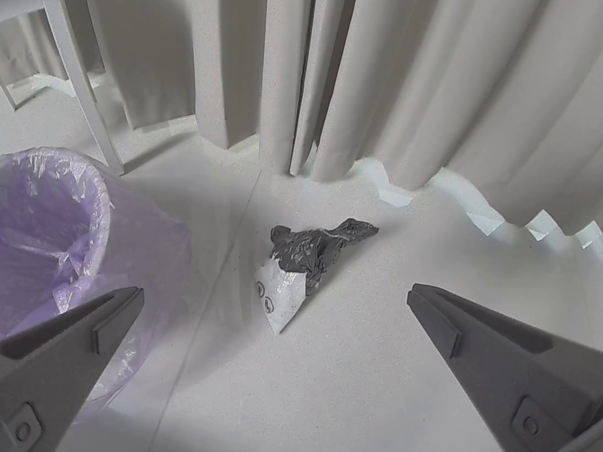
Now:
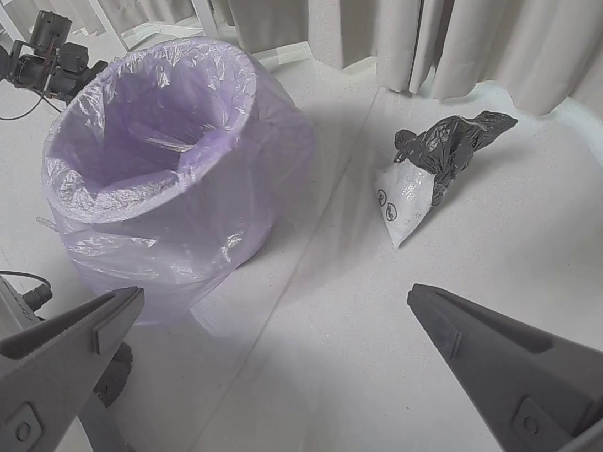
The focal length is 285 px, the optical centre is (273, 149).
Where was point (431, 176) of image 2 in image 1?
[302, 274]
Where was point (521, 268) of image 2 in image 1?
[397, 338]
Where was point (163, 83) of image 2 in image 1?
[31, 192]
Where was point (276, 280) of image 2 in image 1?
[166, 372]
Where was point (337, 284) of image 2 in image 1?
[224, 372]
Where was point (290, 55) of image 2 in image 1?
[179, 128]
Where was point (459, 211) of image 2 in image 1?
[336, 293]
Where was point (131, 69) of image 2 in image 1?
out of view
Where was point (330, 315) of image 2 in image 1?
[221, 401]
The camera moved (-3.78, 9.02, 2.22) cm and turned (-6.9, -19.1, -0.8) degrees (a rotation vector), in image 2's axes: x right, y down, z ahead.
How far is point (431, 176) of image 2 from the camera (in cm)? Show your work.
Same point in image 1: (302, 274)
Lens distortion: too large to triangulate
Depth by eye ≈ 32.2 cm
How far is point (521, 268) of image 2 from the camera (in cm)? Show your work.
Same point in image 1: (397, 338)
Lens distortion: too large to triangulate
Depth by eye ≈ 29.9 cm
